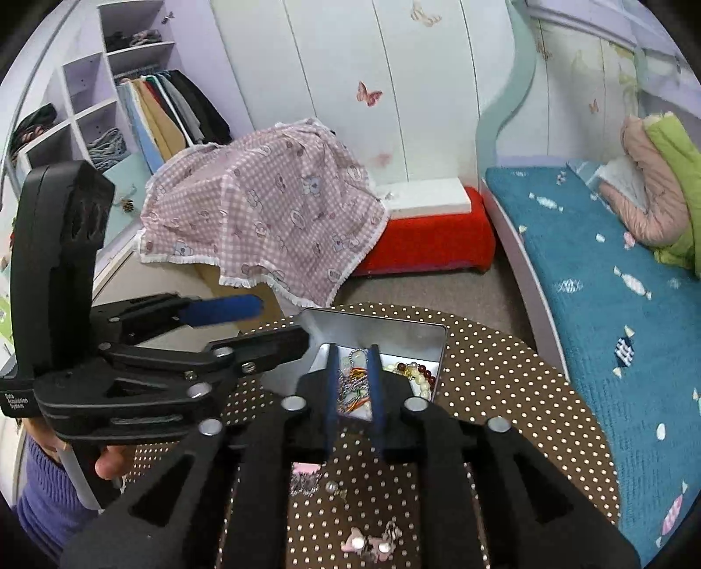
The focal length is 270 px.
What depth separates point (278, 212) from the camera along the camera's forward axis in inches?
32.79

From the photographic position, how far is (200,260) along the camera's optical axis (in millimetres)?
890

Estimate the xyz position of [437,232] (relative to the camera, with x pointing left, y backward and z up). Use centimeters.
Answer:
(-38.0, -112.0, 22.9)

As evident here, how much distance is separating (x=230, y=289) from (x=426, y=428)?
3.617 ft

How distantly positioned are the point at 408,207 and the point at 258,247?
2.218ft

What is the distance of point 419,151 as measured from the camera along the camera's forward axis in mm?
1209

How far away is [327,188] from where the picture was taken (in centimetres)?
104.5

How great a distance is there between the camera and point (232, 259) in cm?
72.6

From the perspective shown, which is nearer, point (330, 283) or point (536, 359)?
point (536, 359)

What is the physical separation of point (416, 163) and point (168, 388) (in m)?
1.42

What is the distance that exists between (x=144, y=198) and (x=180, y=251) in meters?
0.28

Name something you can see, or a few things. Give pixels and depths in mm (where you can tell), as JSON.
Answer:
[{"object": "round brown polka-dot table", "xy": [503, 376], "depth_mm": 227}, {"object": "red stool", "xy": [429, 236], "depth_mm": 1140}, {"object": "silver tin", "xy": [420, 337], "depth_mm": 235}, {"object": "pink checked cloth", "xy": [272, 209], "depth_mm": 803}, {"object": "blue cover", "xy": [604, 285]}]

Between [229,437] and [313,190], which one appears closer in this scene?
[229,437]

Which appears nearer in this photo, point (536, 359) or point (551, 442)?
point (551, 442)

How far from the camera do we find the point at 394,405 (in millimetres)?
83

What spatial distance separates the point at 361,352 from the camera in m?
0.28

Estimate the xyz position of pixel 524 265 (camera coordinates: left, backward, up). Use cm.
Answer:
(-57.3, -75.8, 6.7)

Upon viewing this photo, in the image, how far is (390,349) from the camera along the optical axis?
0.27m
